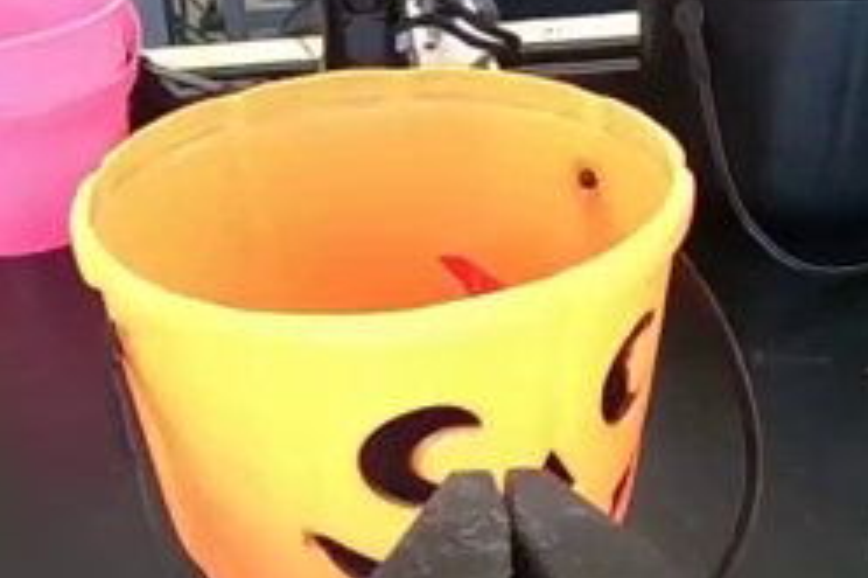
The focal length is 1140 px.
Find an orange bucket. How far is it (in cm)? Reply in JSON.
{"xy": [379, 239], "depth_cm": 41.0}
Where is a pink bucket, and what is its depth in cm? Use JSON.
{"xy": [1, 162], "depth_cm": 56.5}
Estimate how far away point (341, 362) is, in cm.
25.9
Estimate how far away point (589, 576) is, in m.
0.081
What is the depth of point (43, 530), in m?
0.407
